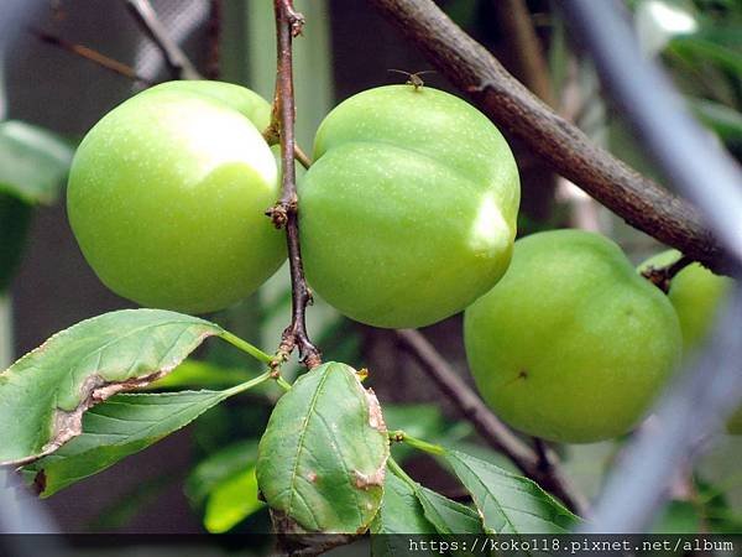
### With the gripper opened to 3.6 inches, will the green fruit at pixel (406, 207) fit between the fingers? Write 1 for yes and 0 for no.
1

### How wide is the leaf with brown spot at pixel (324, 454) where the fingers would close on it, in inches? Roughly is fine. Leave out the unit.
1

